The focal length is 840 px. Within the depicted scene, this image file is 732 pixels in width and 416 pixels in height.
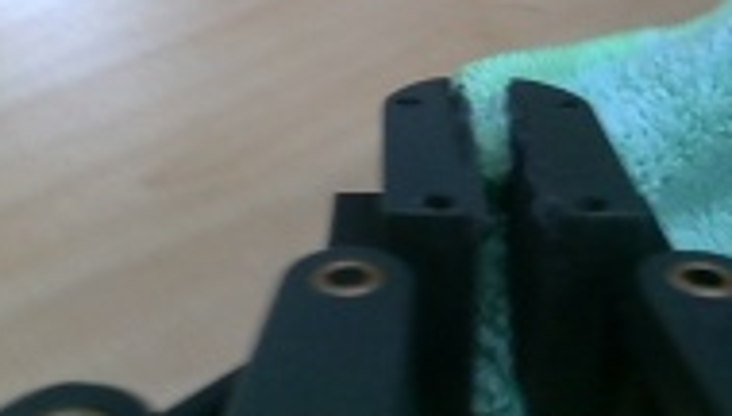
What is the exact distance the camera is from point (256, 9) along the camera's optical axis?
284mm

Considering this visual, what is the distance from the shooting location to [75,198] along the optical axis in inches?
9.05

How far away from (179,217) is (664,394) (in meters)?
0.18

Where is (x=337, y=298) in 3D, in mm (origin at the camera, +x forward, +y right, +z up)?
(74, -2, -8)

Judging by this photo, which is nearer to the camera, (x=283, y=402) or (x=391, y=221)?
(x=283, y=402)

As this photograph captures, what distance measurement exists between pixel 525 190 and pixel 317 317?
0.03 metres

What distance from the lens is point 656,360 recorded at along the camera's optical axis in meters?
0.07

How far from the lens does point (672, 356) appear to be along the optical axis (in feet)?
0.22

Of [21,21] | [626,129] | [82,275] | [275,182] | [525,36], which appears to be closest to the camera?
[626,129]

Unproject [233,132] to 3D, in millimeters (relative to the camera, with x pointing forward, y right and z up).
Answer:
(249, -39, 22)

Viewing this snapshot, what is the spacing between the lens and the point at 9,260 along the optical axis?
21.6cm

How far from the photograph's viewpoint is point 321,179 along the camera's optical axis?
24.1cm

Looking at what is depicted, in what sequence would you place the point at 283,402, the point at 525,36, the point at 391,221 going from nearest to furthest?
the point at 283,402
the point at 391,221
the point at 525,36

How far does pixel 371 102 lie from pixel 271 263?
68 millimetres

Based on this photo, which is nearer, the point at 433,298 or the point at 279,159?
the point at 433,298

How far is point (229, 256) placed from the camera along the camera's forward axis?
0.731 ft

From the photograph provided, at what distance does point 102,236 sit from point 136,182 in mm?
19

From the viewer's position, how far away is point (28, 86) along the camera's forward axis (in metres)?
0.25

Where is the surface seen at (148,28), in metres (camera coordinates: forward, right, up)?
(0.273, -0.070, 0.058)

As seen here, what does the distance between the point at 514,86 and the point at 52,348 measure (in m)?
0.14

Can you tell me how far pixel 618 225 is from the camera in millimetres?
81

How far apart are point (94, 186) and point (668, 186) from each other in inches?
6.09

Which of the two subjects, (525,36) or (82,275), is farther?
(525,36)
